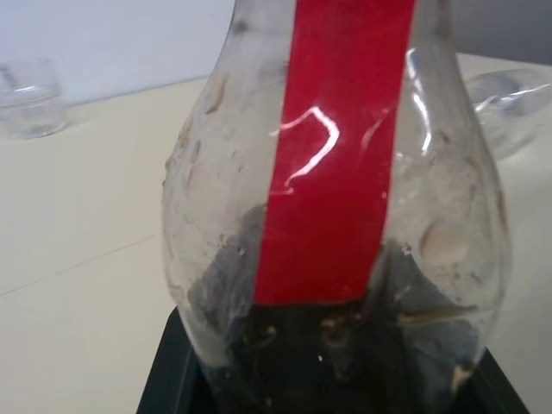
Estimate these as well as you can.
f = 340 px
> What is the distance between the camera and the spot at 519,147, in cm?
27.1 cm.
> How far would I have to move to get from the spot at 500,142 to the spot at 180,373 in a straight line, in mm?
287 mm.
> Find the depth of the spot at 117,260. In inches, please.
8.5 in.
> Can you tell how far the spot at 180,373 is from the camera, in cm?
6.1 cm.
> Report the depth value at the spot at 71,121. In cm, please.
43.0 cm.
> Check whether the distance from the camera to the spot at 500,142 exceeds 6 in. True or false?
True.
